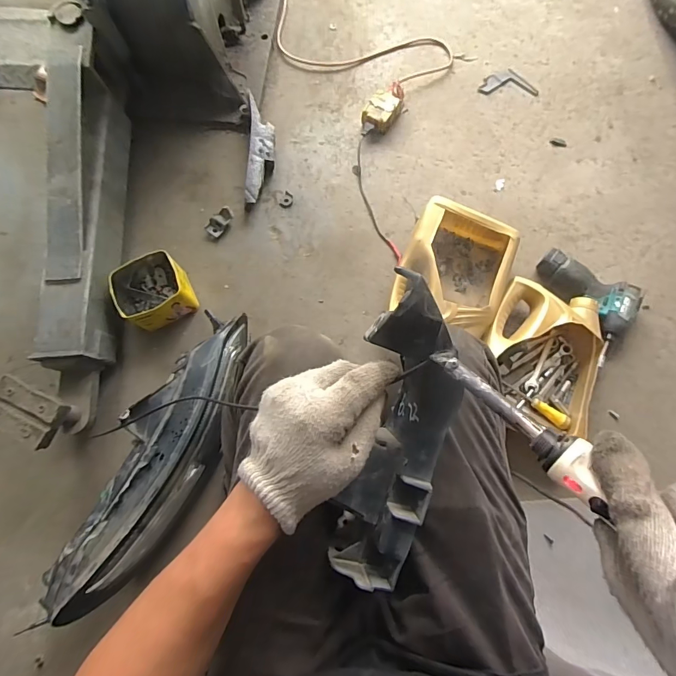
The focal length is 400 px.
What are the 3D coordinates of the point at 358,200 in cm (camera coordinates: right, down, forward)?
(4.8, -32.3, 93.2)

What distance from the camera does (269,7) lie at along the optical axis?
108.7cm

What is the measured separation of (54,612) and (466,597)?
0.620m

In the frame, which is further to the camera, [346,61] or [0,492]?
[346,61]

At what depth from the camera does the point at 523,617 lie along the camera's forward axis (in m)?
0.363

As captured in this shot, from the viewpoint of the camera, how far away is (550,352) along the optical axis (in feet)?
2.636

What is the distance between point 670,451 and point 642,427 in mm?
66

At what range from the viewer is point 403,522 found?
31.4 cm

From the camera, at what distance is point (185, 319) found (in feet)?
2.834

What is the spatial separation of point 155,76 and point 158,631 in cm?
108.1

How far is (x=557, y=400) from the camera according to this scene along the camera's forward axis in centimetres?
78.2

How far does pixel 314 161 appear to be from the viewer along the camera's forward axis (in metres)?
0.968

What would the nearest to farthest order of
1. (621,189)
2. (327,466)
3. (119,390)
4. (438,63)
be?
(327,466) < (119,390) < (621,189) < (438,63)

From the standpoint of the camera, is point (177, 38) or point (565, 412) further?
point (177, 38)

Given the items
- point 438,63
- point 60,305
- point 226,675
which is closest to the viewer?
point 226,675

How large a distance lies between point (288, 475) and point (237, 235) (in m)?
0.760

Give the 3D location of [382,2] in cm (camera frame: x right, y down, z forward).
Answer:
(12.3, -92.8, 110.3)

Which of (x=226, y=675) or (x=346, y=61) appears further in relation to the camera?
(x=346, y=61)

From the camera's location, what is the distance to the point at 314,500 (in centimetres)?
28.0

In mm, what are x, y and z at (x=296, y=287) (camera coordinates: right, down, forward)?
(-92, -111, 873)

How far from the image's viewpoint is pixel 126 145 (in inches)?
36.96

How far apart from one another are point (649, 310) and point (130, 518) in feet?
3.508

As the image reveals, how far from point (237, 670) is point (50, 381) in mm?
738
